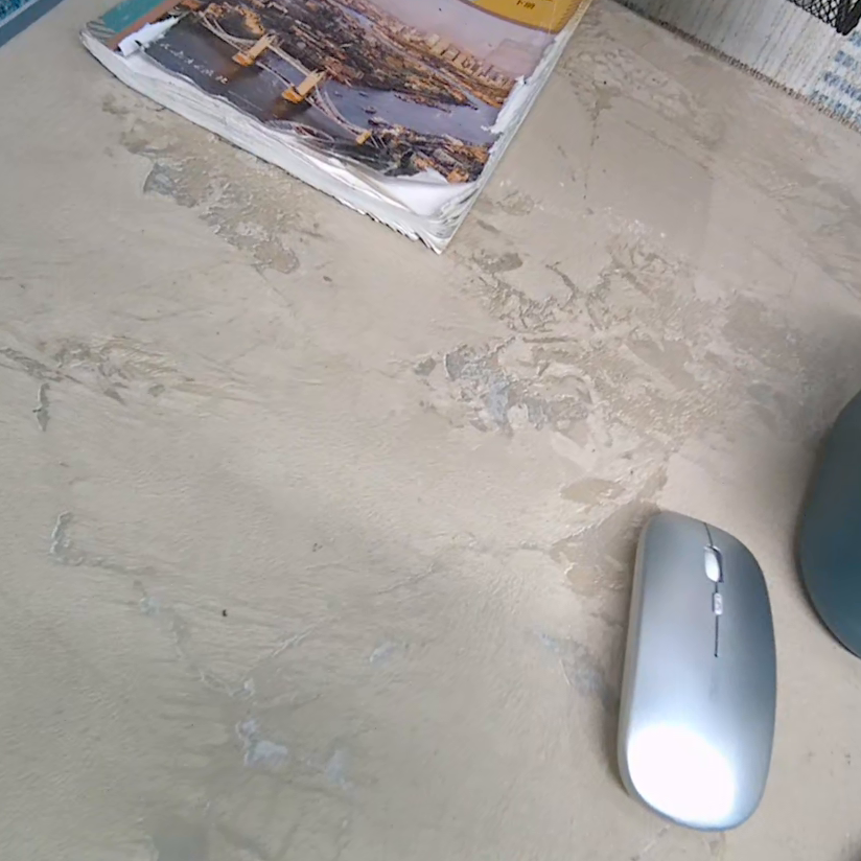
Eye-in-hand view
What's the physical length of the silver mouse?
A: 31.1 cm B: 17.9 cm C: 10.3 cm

C

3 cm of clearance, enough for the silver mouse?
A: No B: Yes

A

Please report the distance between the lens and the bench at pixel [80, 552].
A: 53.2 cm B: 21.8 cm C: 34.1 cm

B

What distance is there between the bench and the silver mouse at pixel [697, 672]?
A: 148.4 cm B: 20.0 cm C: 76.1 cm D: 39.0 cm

B

